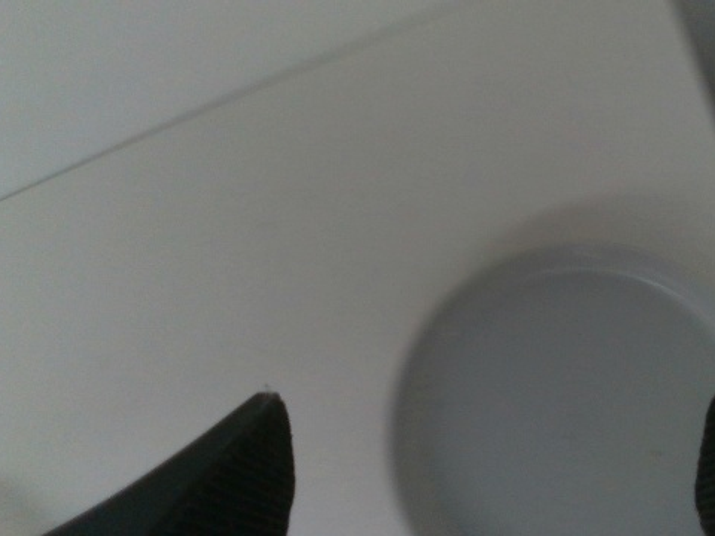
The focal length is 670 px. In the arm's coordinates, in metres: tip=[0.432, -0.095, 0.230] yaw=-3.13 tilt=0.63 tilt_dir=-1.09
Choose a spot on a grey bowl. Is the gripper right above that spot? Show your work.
Grey bowl: pixel (569, 396)
Going straight down, the gripper lands at: (617, 418)
Gap right in the image ≈ -0.023 m
Gap up in the image ≈ 0.010 m
Image right, in the arm's axes = (cos(yaw), sin(yaw)) = (cos(-3.13), sin(-3.13)) = (-1.000, -0.012)
Image up, in the arm's axes = (-sin(yaw), cos(yaw)) = (0.012, -1.000)
Move = gap right · image right + gap up · image up = -0.023 · (-1.000, -0.012) + 0.010 · (0.012, -1.000) = (0.023, -0.010) m
New position = tip + move = (0.432, -0.095) + (0.023, -0.010) = (0.455, -0.105) m
Length of the move = √(0.023² + (-0.010)²) = 0.025 m
Lined up (within 0.02 m)? 0.025 ≥ 0.02, so no
